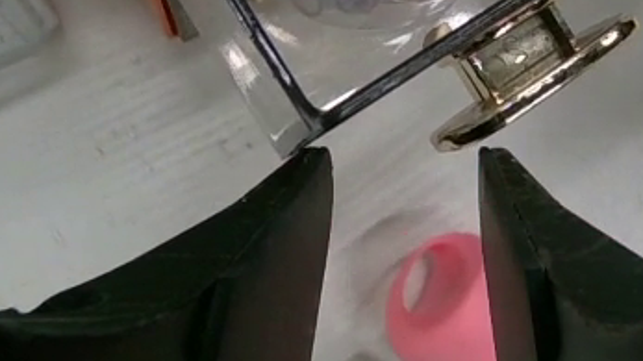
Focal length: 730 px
left shift needed to align gripper with the gold handle located at (534, 63)? Return a boolean.
Answer:
false
How far off are the gripper fingertips from the pink-capped green tube located at (460, 323)? Measure in cm. Round it.
Answer:
6
